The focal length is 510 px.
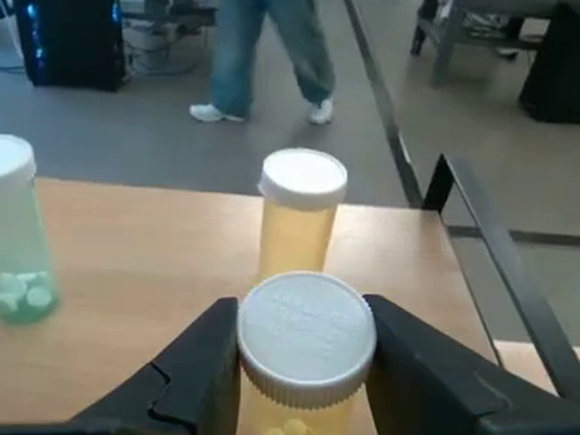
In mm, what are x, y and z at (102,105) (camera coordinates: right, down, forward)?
(-935, -555, 2471)

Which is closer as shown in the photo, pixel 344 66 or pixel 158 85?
pixel 158 85

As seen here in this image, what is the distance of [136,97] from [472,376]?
2.729 m

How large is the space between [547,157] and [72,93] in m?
2.410

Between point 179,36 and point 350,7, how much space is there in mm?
1648

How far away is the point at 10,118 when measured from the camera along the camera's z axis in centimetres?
228.1

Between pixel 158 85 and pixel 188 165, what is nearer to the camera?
pixel 188 165

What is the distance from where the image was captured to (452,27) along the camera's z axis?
2.945 metres

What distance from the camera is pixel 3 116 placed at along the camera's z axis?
2275 millimetres

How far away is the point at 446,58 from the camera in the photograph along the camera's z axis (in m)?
3.089

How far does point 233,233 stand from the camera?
0.745ft

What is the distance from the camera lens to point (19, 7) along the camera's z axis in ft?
7.806

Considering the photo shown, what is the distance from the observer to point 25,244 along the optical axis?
6.15 inches

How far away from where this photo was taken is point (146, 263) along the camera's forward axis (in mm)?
205

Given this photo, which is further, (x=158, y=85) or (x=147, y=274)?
(x=158, y=85)

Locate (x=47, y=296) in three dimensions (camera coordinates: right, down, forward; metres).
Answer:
(-0.086, 0.028, 0.173)

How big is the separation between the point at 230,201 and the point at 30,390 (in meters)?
0.125

